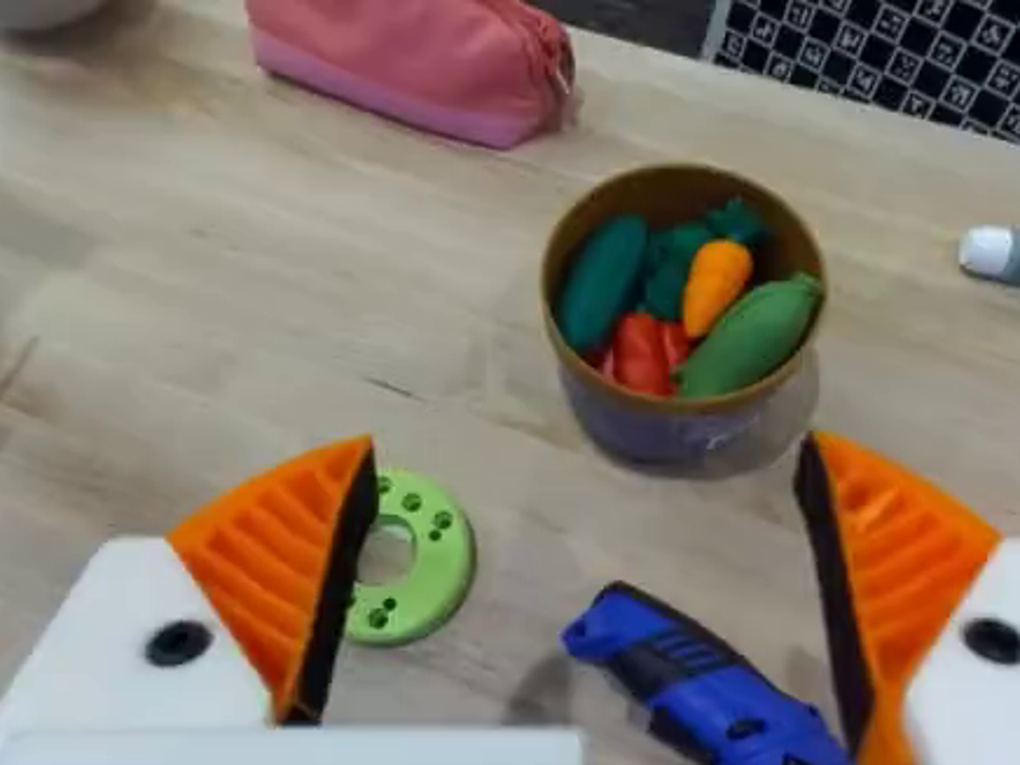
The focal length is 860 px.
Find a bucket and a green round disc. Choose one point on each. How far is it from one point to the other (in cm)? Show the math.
Bucket: pixel (646, 429), depth ≈ 41.2 cm
Green round disc: pixel (398, 609), depth ≈ 42.0 cm
Offset in the image plane ≈ 15.0 cm
Depth offset = 42.0 − 41.2 = 0.8 cm
Straight-line distance = √(offset in the image plane² + depth offset²) = √(15.0² + 0.8²) = 15.0 cm
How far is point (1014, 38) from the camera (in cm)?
131.5
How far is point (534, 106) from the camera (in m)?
0.56
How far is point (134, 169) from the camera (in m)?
0.58
